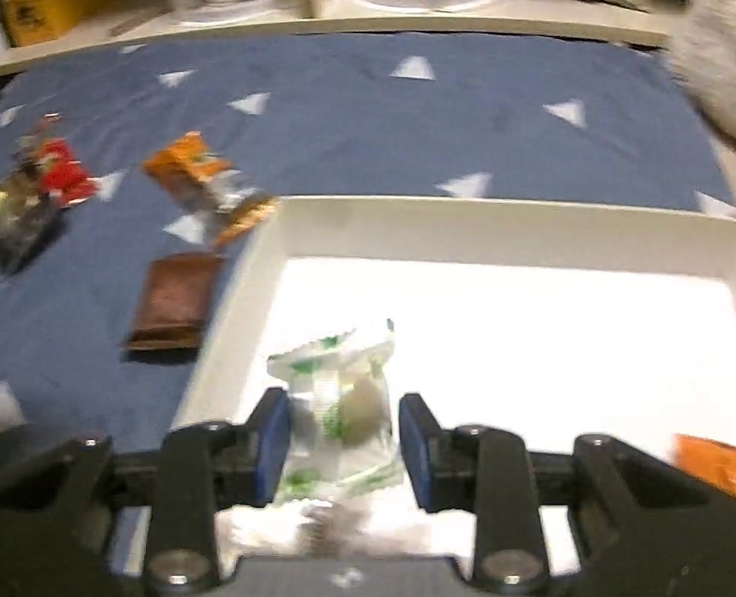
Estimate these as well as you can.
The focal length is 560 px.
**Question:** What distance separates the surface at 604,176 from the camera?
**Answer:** 0.412 meters

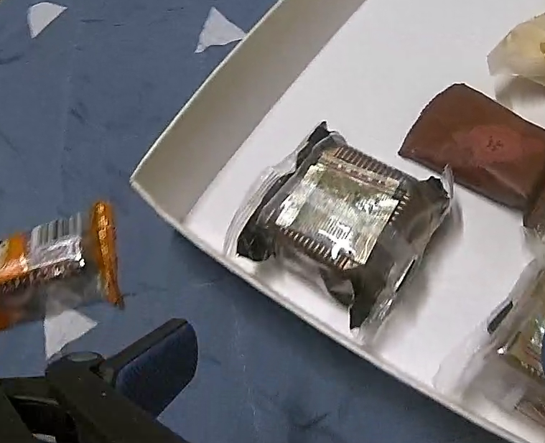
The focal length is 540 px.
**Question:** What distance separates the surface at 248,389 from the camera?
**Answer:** 0.248 meters

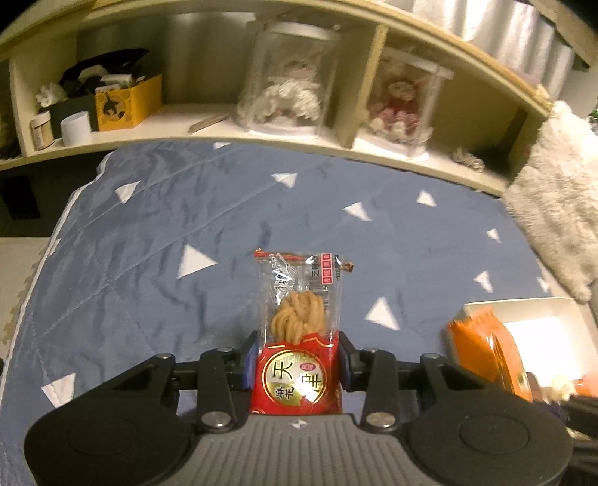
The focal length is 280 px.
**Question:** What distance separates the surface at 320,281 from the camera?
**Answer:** 0.149 meters

